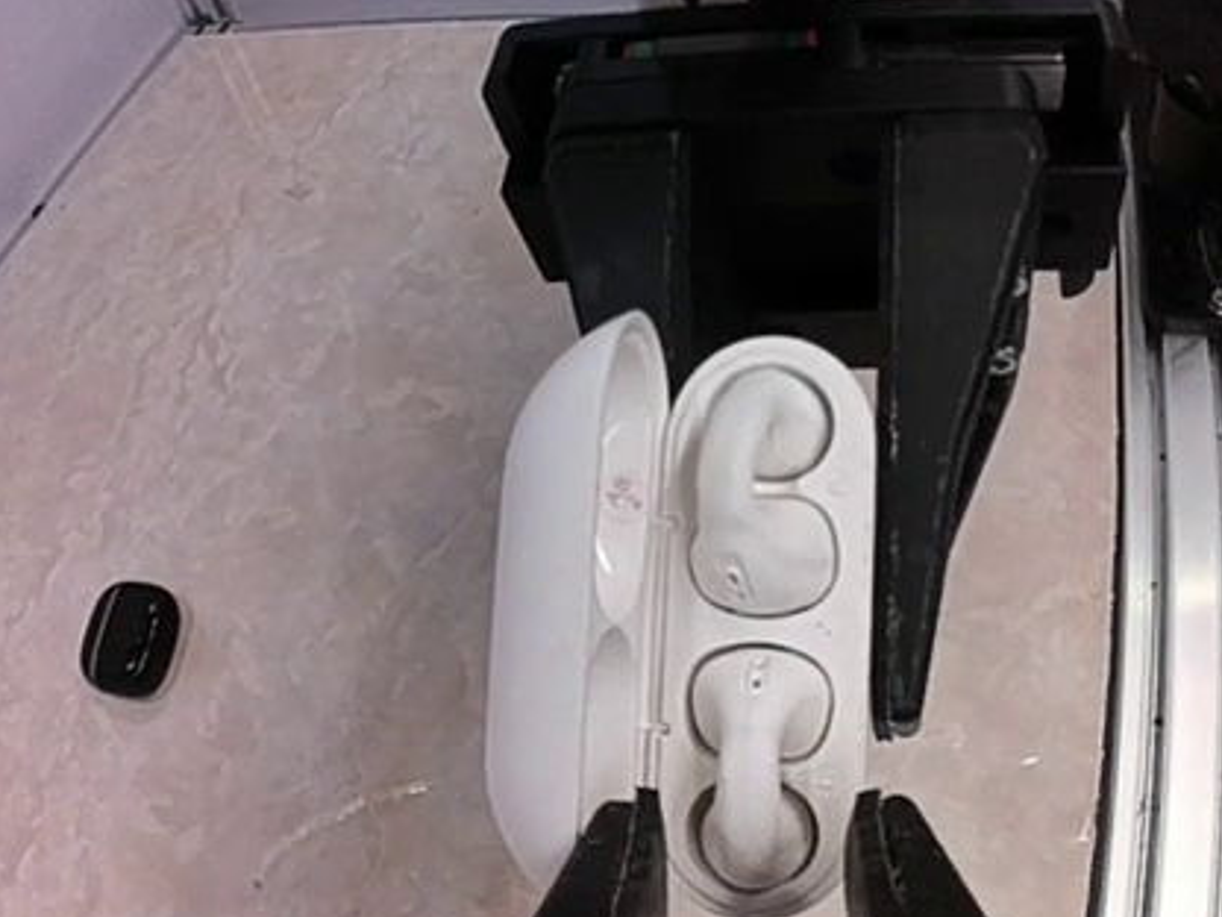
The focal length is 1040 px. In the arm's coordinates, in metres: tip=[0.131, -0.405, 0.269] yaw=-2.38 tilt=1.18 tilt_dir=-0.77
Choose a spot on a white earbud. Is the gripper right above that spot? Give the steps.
White earbud: at (768, 556)
Spot straight below the gripper: (756, 845)
Gap right in the picture ≈ 0.002 m
Gap up in the picture ≈ 0.028 m
Picture right, in the arm's axes = (cos(yaw), sin(yaw)) = (cos(-2.38), sin(-2.38)) = (-0.724, -0.690)
Picture up, in the arm's axes = (-sin(yaw), cos(yaw)) = (0.690, -0.724)
Move = gap right × picture right + gap up × picture up = 0.002 × (-0.724, -0.690) + 0.028 × (0.690, -0.724) = (0.018, -0.022) m
New position = tip + move = (0.131, -0.405) + (0.018, -0.022) = (0.149, -0.427) m
Length of the move = √(0.018² + (-0.022)²) = 0.028 m
Lined up (within 0.02 m)? 0.028 ≥ 0.02, so no
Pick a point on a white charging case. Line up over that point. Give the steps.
White charging case: at (603, 633)
Spot straight below the gripper: (756, 845)
Gap right in the picture ≈ -0.012 m
Gap up in the picture ≈ 0.017 m
Picture right, in the arm's axes = (cos(yaw), sin(yaw)) = (cos(-2.38), sin(-2.38)) = (-0.724, -0.690)
Picture up, in the arm's axes = (-sin(yaw), cos(yaw)) = (0.690, -0.724)
Move = gap right × picture right + gap up × picture up = -0.012 × (-0.724, -0.690) + 0.017 × (0.690, -0.724) = (0.020, -0.004) m
New position = tip + move = (0.131, -0.405) + (0.020, -0.004) = (0.151, -0.409) m
Length of the move = √(0.020² + (-0.004)²) = 0.02040 m
Lined up before moving (within 0.02 m)? 0.02040 ≥ 0.02, so no
